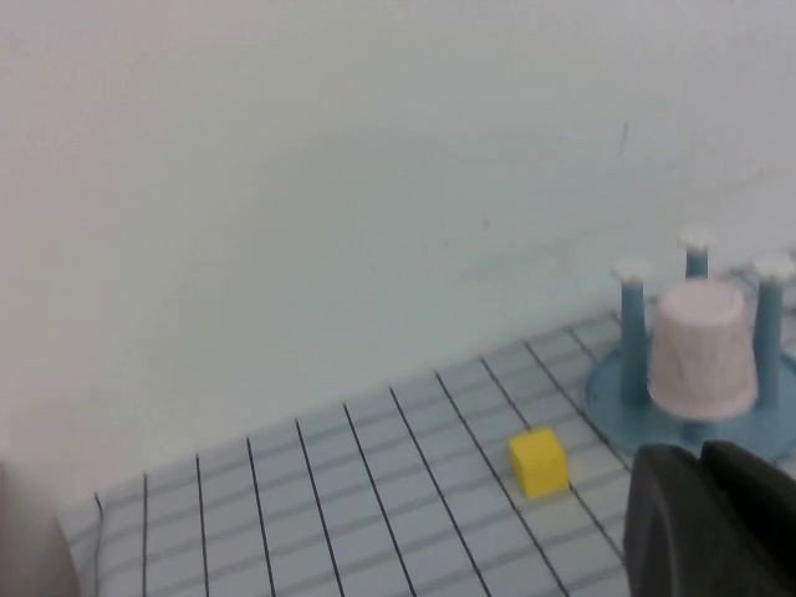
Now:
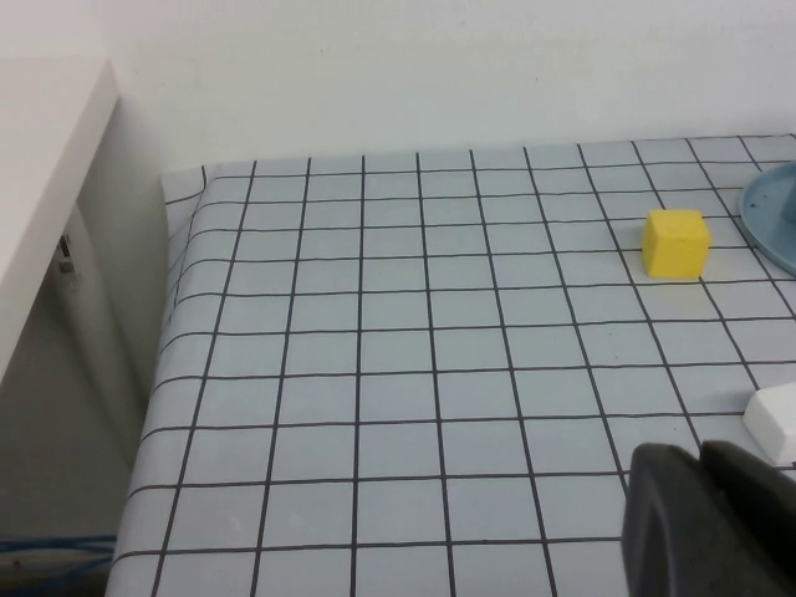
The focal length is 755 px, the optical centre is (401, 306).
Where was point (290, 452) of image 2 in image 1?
out of view
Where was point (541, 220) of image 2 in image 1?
[422, 463]
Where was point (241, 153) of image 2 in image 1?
[131, 472]
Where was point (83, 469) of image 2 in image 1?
out of view
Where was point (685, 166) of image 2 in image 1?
[530, 370]
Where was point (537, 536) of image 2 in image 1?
out of view
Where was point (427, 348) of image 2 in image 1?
out of view
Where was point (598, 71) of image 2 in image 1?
[433, 312]
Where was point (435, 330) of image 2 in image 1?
out of view
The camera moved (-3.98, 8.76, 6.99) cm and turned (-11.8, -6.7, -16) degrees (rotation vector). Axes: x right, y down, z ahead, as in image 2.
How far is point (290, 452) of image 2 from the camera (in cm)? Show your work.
Match in image 1: out of view, so can't triangulate
Depth ~ 46.3 cm
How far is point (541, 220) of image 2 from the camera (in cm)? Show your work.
Match in image 1: (422, 463)
Lens distortion: small
Without the rotation = (422, 463) rotated by (11.8, 6.7, 16) degrees = (487, 320)
Parallax in y = 320 - 220 = 100 px
Pixels from centre = 320 - 306 = 14 px
Depth = (focal length * move down - pixels from centre * move ahead) / parallax = (755 * 8.76 - 14 * 6.99) / 100 = (6613.8 - 97.86) / 100 = 6515.94 / 100 = 65.2 cm
